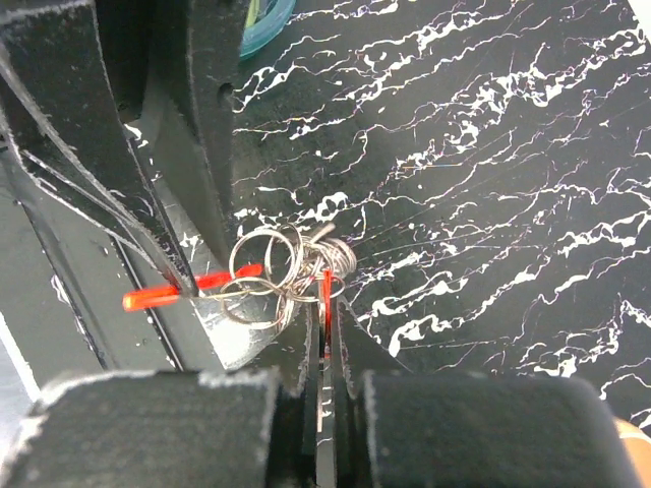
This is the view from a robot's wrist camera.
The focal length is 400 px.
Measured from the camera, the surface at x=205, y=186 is 14.4 centimetres away.
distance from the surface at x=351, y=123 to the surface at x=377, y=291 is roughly 19.7 centimetres
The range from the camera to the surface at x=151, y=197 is 13.1 centimetres.
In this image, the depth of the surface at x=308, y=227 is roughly 44.5 centimetres.
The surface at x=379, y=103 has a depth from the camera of 47.4 centimetres.
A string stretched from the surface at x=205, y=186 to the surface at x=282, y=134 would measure 32.5 centimetres.
